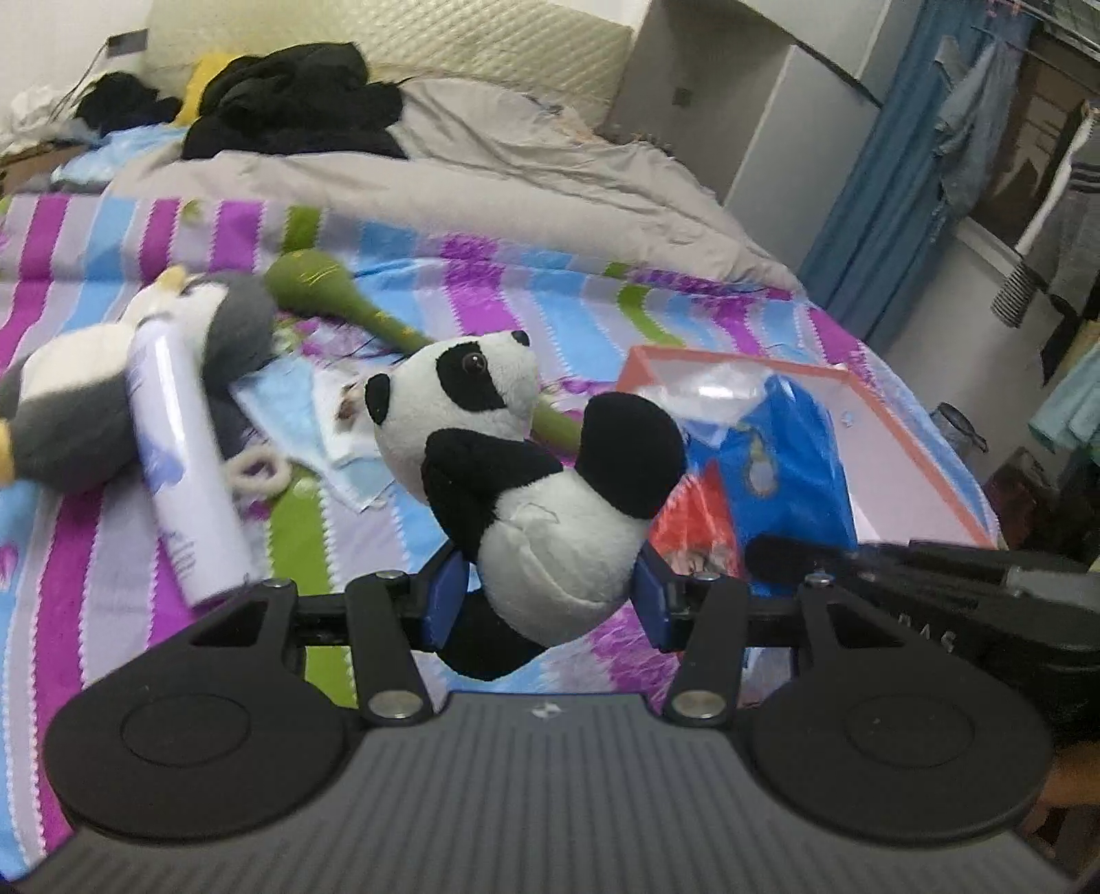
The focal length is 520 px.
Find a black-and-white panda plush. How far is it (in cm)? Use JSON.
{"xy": [471, 383], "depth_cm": 14.0}
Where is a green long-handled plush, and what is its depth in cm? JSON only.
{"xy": [311, 284], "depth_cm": 54.4}
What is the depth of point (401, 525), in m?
0.401
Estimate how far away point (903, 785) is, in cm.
3.6
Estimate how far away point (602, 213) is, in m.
0.820
